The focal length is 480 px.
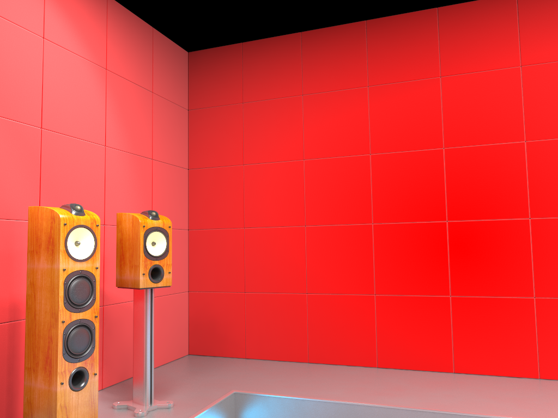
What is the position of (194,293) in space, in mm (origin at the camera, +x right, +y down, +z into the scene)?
(-677, 677, 3884)

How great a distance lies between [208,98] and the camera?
13.0 feet

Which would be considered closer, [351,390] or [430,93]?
[351,390]

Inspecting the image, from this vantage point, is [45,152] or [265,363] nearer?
[45,152]

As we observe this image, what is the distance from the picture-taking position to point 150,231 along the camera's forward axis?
257cm

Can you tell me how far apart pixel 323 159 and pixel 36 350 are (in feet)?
7.44

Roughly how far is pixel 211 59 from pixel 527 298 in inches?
116

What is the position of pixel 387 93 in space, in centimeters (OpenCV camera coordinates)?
(77, -83, 346)

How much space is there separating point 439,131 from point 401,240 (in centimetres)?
79

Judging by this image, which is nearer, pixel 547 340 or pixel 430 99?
pixel 547 340

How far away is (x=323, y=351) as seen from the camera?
11.4 feet

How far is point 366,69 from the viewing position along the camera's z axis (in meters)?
3.52

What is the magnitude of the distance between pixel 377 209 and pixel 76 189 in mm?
1977

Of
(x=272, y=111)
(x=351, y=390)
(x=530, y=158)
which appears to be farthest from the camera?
(x=272, y=111)

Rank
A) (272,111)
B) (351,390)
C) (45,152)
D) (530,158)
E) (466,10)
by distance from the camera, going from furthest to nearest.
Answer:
(272,111) > (466,10) > (530,158) > (351,390) > (45,152)

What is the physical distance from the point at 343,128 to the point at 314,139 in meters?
0.23

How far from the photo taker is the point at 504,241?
3122 mm

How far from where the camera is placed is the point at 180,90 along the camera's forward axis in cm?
392

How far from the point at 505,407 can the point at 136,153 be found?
2.71 m

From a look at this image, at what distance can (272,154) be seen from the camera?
3.73 meters

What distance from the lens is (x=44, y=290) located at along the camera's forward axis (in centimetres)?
205

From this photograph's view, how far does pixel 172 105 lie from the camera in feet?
12.5

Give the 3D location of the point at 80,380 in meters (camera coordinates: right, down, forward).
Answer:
(-0.86, 0.74, 2.09)
